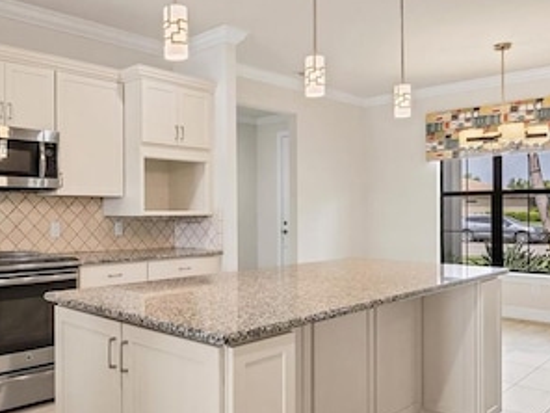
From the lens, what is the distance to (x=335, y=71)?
231 inches

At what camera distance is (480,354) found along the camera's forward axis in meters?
2.98

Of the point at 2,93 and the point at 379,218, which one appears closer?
the point at 2,93

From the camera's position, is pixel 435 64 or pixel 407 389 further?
pixel 435 64

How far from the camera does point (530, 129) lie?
5568 mm

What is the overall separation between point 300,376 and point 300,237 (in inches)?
155

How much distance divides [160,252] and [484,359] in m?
2.35

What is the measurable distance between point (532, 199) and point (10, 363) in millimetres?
5684

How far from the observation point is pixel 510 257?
656cm

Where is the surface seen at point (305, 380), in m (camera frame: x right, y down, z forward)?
(0.11, 0.72, 2.19)

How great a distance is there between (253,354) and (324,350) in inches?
35.3

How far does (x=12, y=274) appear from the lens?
2895mm

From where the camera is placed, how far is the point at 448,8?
4267mm

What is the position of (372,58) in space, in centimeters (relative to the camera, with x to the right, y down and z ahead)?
(89, -144, 545)

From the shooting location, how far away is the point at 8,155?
3.14 meters

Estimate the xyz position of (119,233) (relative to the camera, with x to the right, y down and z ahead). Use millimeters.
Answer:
(-1302, 225, 4187)

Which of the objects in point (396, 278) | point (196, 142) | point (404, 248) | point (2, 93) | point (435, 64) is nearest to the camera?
point (396, 278)

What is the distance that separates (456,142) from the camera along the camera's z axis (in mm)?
6627

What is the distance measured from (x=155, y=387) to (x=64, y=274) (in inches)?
73.1

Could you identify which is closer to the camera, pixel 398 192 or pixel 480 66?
pixel 480 66

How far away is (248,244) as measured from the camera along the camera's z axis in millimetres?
7438

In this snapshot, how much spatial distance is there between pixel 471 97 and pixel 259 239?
10.1ft

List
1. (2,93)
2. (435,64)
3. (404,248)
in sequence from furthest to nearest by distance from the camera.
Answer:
1. (404,248)
2. (435,64)
3. (2,93)
